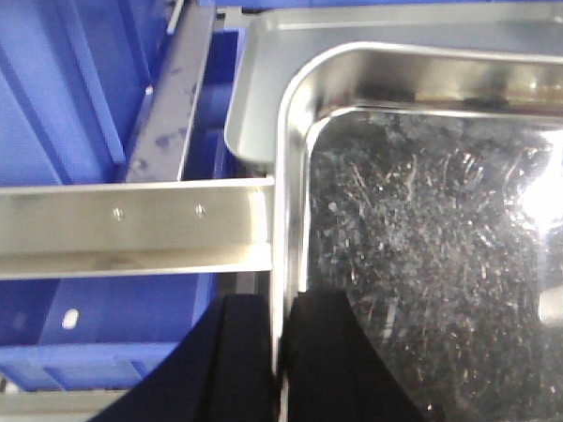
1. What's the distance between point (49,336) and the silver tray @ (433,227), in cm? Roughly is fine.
85 centimeters
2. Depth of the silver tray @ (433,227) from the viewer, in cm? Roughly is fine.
17 centimeters
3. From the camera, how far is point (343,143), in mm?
156 millimeters
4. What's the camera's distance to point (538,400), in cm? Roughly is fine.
18 centimeters
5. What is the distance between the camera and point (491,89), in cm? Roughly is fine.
19 centimeters
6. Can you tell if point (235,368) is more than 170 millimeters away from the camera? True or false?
False
